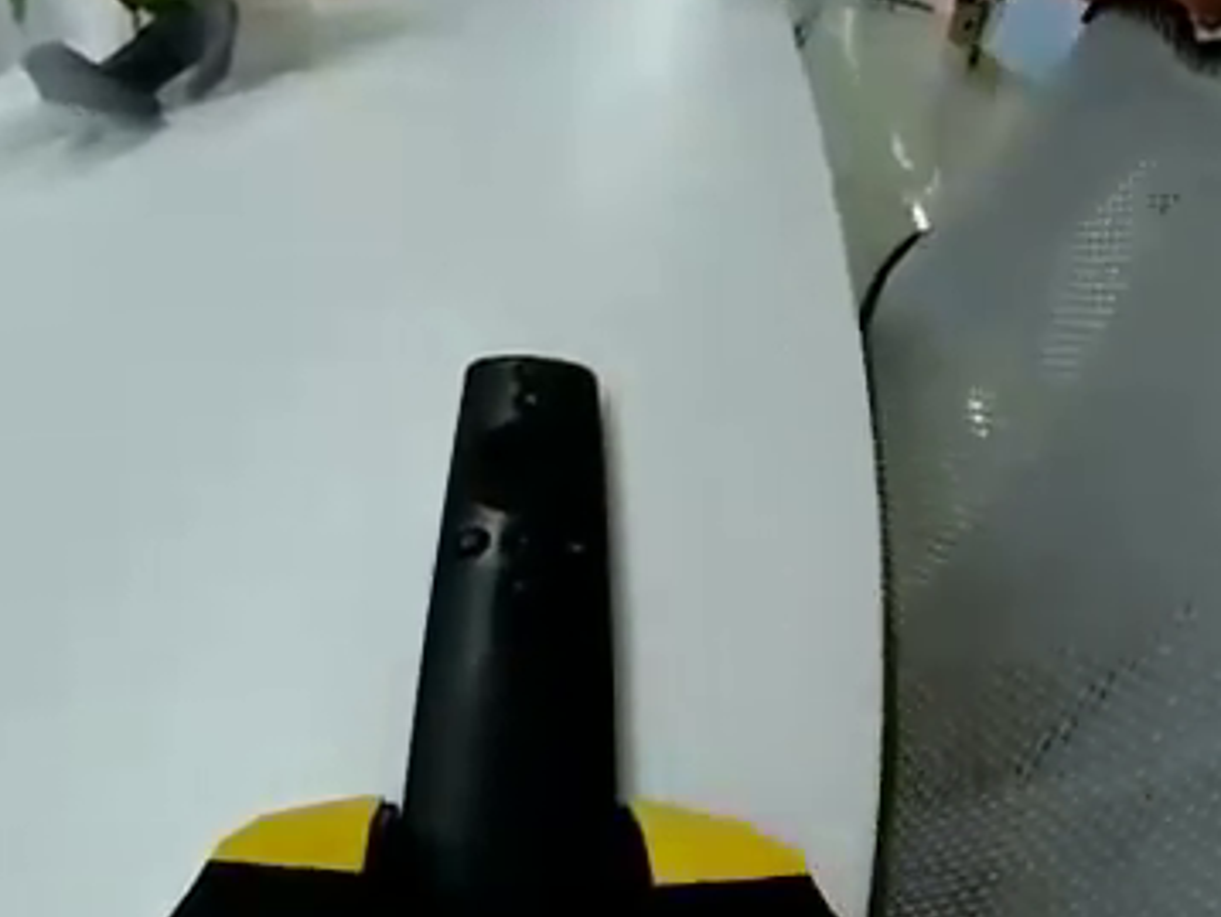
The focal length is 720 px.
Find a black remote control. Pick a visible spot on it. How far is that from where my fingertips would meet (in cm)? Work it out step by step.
Where the fingertips would meet: at (499, 722), depth ~ 12.4 cm
Black remote control: at (513, 802), depth ~ 10.4 cm
Forward = object depth - fingertip depth = 10.4 - 12.4 = -2.0 cm
Right of the fingertips ~ 0.2 cm
Down from the fingertips ~ 0.6 cm
Total distance = sqrt(forward**2 + right**2 + down**2) = sqrt((-2.0)**2 + 0.2**2 + 0.6**2) = 2.1 cm
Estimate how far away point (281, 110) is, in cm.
41.6
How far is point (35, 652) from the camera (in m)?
0.141
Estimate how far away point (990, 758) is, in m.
0.121
